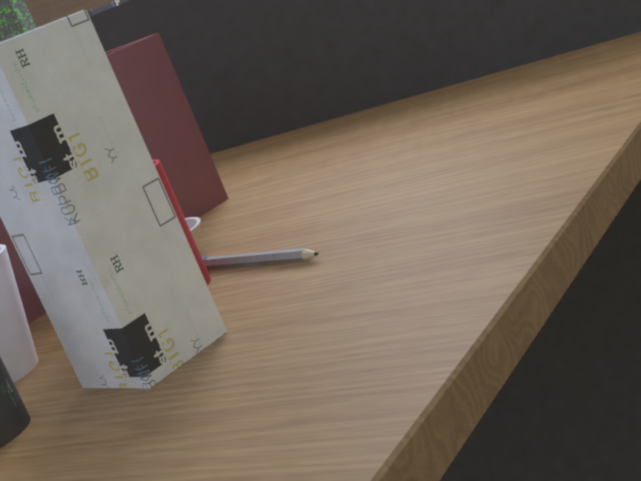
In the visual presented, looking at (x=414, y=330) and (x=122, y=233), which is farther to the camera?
(x=122, y=233)

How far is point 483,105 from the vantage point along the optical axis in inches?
40.52

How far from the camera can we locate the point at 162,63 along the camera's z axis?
3.377 ft

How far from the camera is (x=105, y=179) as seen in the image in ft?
2.049

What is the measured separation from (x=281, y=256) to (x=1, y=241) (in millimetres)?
257

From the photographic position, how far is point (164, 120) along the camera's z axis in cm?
102.4

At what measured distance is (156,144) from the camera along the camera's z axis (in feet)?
3.328

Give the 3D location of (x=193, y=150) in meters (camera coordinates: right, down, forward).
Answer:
(-0.120, -0.085, 1.046)

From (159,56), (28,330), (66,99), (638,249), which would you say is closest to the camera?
(66,99)

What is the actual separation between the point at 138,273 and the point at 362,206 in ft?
0.836

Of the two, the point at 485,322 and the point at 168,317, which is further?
the point at 168,317

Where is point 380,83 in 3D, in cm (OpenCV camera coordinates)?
(6.7, -17.4, 123.3)

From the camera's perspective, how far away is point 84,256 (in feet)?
2.017

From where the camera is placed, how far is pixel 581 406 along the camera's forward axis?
128.3 centimetres

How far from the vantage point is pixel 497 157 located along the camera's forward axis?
2.718ft

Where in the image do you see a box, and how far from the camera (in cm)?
[94,214], 61.8 cm

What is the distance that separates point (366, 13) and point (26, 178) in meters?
0.661

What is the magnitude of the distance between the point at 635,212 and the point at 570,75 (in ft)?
0.707
